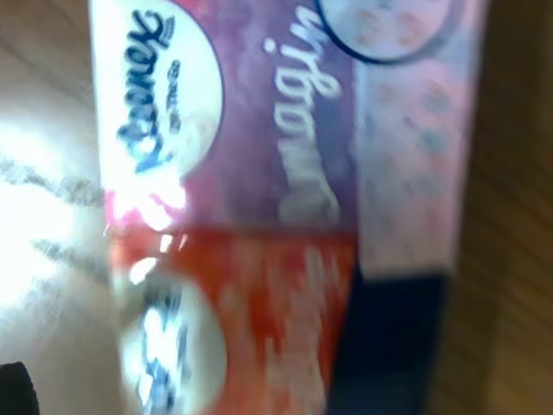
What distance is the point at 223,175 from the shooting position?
0.304ft

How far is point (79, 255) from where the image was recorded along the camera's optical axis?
6.23 inches

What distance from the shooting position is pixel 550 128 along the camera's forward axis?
0.137 metres

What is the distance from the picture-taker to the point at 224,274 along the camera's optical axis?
0.096 metres

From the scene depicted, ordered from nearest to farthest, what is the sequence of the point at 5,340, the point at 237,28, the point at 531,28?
the point at 237,28
the point at 531,28
the point at 5,340

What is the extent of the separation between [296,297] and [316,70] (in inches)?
1.74

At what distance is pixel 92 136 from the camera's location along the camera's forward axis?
14.9cm

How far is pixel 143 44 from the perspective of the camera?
90 millimetres

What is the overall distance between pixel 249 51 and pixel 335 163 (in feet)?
0.085

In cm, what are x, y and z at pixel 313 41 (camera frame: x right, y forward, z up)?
(0.7, 8.6, 3.0)

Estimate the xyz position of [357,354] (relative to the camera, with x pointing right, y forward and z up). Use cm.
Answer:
(1.7, 9.7, -3.1)

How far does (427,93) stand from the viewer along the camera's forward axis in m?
0.086

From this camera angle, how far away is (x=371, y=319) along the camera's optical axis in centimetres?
9.6

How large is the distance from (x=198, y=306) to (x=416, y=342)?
0.152 feet

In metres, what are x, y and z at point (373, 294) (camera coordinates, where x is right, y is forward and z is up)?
(0.020, 0.095, -0.018)

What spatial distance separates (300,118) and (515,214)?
0.301ft

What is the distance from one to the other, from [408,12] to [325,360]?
7.0cm

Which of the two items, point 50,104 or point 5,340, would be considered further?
point 5,340

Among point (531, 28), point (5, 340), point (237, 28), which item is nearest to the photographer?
point (237, 28)

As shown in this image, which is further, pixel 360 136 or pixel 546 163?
pixel 546 163

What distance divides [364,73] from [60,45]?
0.099 m

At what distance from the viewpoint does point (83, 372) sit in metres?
0.169

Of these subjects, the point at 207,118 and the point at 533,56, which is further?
the point at 533,56
